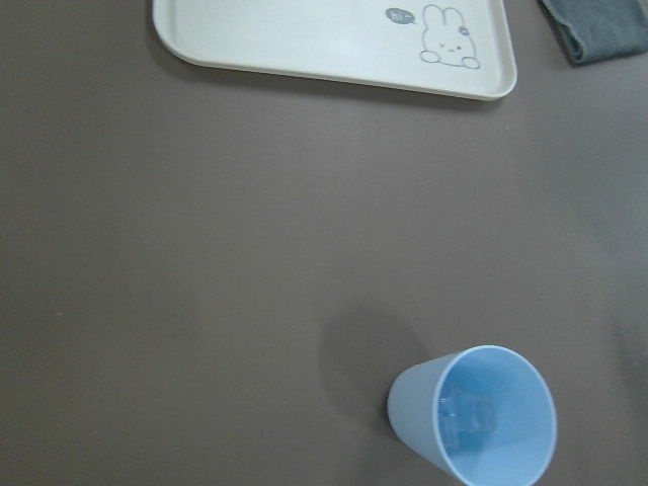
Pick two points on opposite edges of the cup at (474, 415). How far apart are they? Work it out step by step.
True size ≈ 9.9 cm
Edges: (389, 415), (555, 415)
Size in pixels = 555 - 389 = 166 px
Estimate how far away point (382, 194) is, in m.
0.363
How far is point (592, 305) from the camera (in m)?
0.396
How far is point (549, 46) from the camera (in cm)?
46.1
